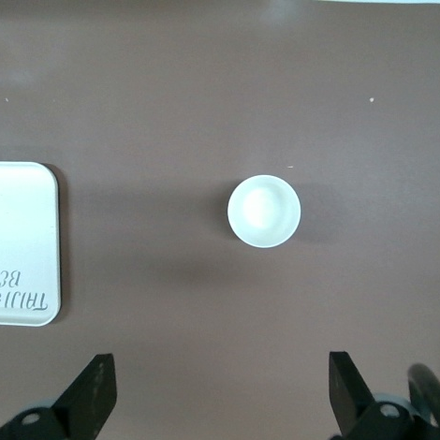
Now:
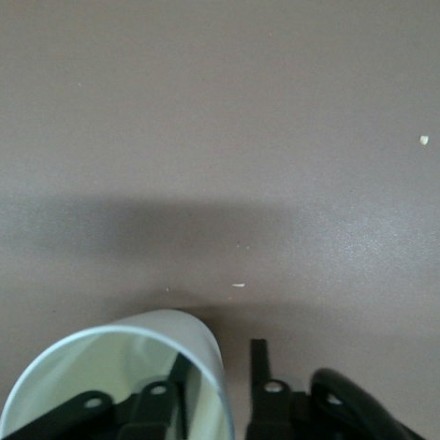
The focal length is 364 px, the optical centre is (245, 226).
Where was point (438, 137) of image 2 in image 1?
[378, 98]
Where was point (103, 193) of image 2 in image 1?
[232, 129]
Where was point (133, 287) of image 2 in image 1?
[246, 169]
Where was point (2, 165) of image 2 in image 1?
[186, 118]
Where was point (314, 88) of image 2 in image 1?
[324, 79]
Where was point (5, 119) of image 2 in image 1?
[186, 97]
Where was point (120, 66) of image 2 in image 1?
[237, 71]
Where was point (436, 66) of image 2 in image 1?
[378, 67]
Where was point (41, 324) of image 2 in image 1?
[207, 187]
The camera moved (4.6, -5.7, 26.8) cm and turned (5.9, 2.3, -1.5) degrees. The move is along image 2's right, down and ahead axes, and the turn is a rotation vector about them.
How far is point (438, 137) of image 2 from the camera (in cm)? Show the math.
Match in image 1: (378, 98)
Lens distortion: small
Corrected for the turn = (378, 98) rotated by (-5.9, -2.3, 1.5) degrees = (361, 143)
Disparity in x = 361 - 438 = -77 px
Pixels from centre = 361 - 245 = 116 px
Depth = (focal length * move right - pixels from centre * move ahead) / disparity = (364 * 4.6 - 116 * 26.8) / (-77) = (1674.4 - 3108.8) / (-77) = -1434.4 / (-77) = 18.6 cm
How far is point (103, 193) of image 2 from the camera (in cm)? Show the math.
Match in image 1: (232, 129)
Lens distortion: small
Corrected for the turn = (232, 129) rotated by (-5.9, -2.3, 1.5) degrees = (220, 168)
Disparity in x = 220 - 103 = 117 px
Pixels from centre = 220 - 245 = -25 px
Depth = (focal length * move right - pixels from centre * move ahead) / disparity = (364 * 4.6 - (-25) * 26.8) / 117 = (1674.4 - (-670)) / 117 = 2344.4 / 117 = 20.0 cm
